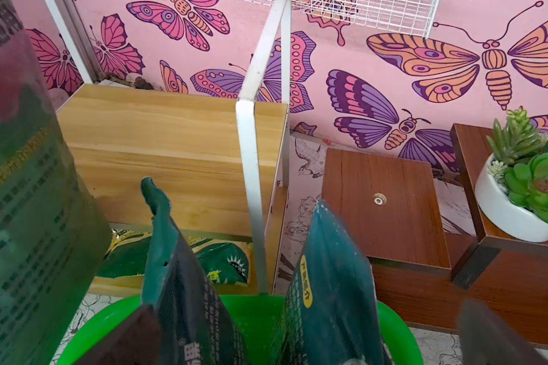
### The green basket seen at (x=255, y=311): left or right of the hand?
left

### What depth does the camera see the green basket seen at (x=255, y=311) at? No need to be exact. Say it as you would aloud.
thirty-seven centimetres

